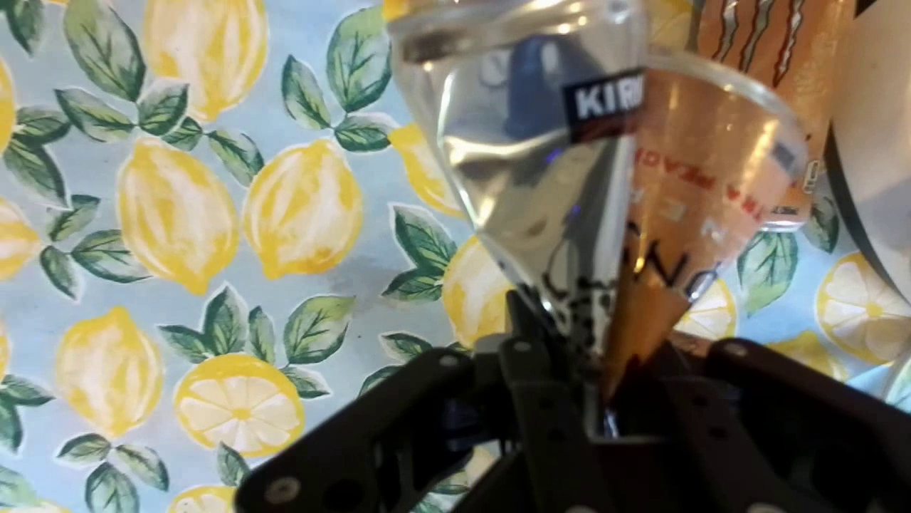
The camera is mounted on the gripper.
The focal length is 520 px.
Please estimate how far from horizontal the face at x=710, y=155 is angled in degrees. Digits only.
10

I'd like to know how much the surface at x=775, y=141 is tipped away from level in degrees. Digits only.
18

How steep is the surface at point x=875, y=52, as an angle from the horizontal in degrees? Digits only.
58

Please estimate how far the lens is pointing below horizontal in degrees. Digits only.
77

